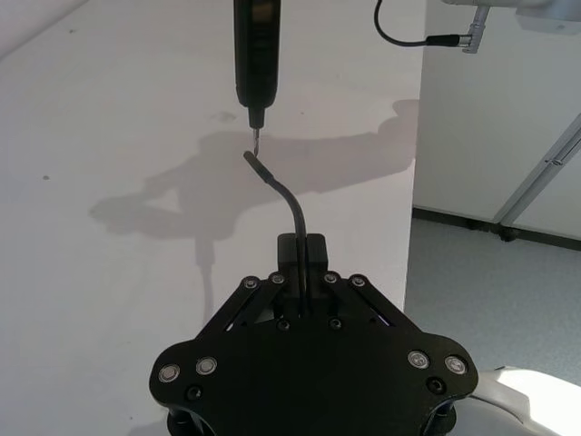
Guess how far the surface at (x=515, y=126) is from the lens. 95.5 cm.
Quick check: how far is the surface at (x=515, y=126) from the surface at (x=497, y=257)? 48.8 cm.
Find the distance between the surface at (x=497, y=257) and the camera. 123.1 cm.
